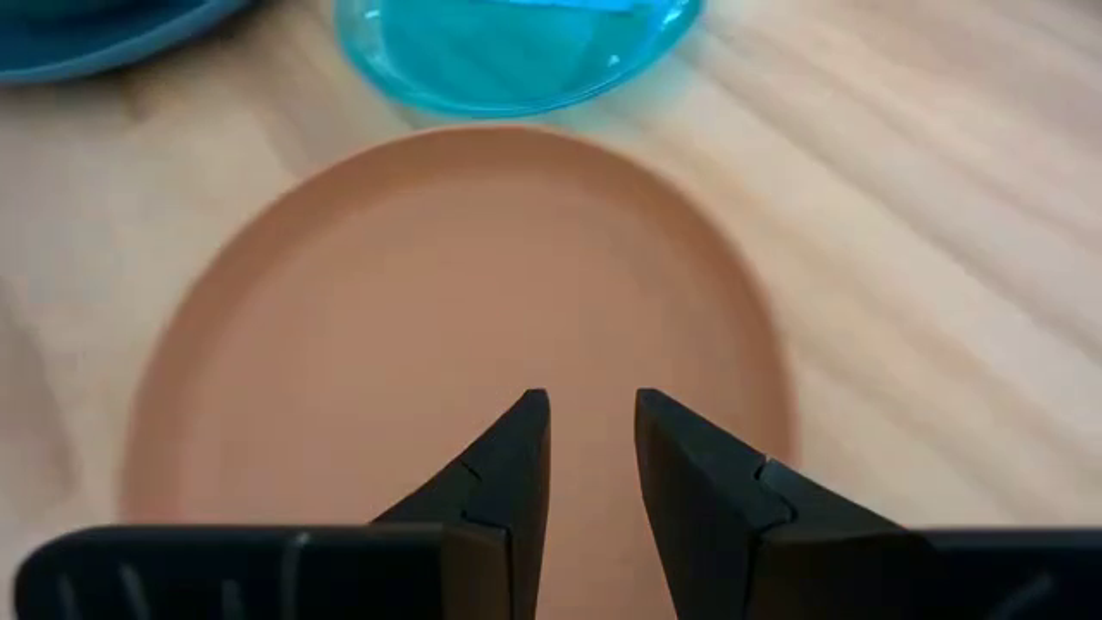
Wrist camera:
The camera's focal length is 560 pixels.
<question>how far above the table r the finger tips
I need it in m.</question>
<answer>The tips are 0.057 m up.</answer>
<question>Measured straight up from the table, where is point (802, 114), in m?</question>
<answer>It's 0.000 m up.</answer>
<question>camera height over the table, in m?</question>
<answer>It's 0.166 m up.</answer>
